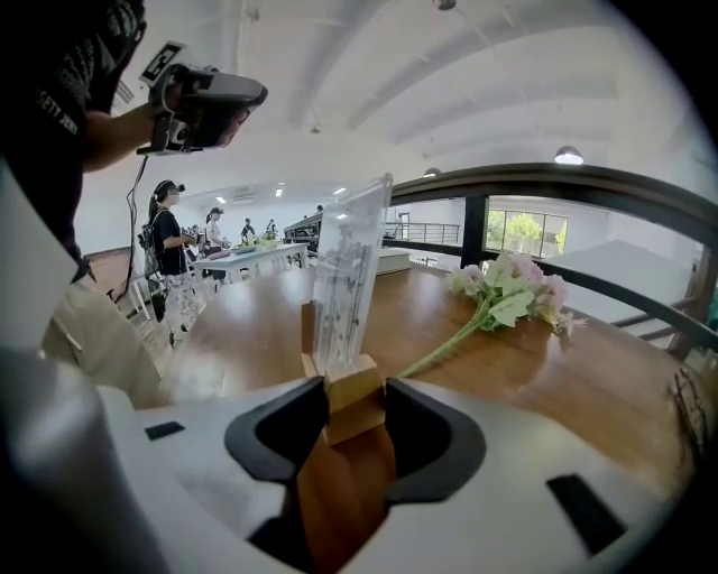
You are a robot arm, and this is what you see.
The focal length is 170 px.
Range to the wooden base block located at (356, 396) in meters? Answer: 0.08 m
Work out whether the point at (342, 165) or the point at (255, 165) is the more distant one. Answer: The point at (342, 165)
From the camera, how far is the point at (430, 157) in meters? Answer: 4.34 m
